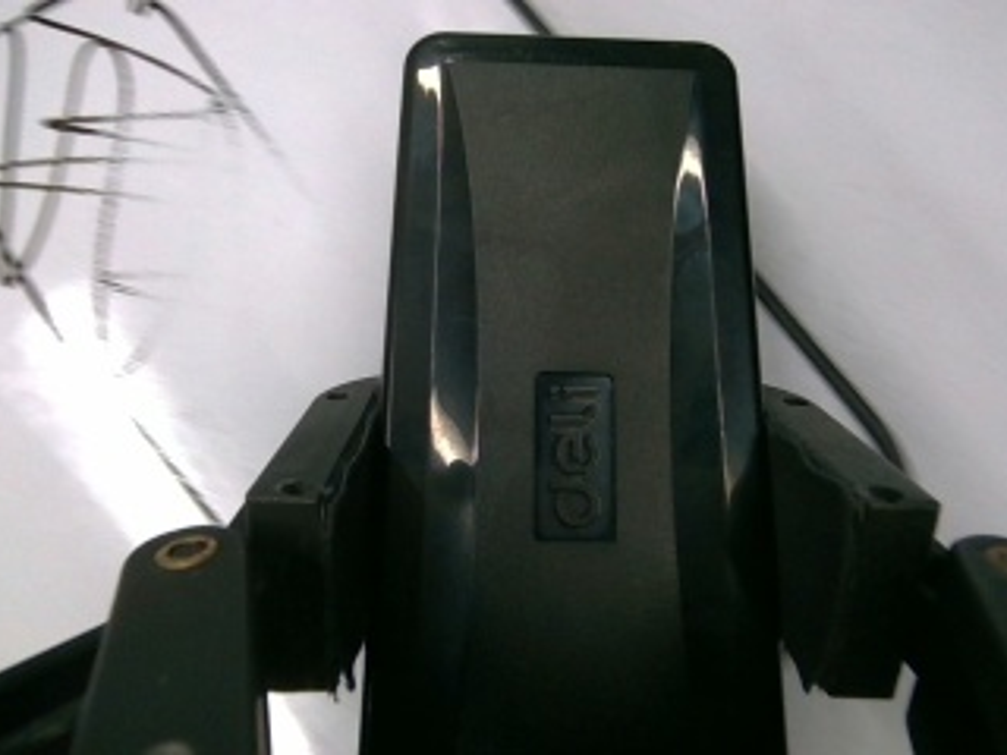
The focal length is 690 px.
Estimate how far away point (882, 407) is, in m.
0.118
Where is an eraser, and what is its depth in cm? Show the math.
Pixel: (561, 391)
Opposite edges: (385, 393), (756, 393)
Apparent span = 756 - 385 = 371 px
Physical span ~ 4.2 cm
Depth = focal length * physical span / apparent span = 690 * 4.2 / 371 = 7.8 cm
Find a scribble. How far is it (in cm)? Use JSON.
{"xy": [58, 162], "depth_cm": 12.9}
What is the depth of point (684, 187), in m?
0.083
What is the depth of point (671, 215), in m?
0.082
